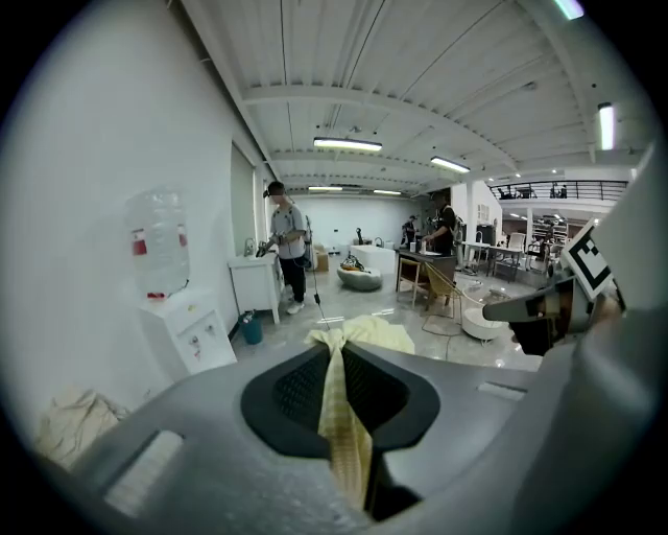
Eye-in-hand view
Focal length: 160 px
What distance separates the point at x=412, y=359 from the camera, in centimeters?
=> Roughly 7 cm.
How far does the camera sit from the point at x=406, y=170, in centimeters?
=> Roughly 376 cm.
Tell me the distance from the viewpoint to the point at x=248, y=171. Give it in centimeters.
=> Roughly 254 cm.
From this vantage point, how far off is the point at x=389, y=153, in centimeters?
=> Roughly 297 cm.
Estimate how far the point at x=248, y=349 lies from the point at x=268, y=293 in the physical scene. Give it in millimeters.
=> Roughly 628 mm.
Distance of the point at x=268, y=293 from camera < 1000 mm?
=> Nope.
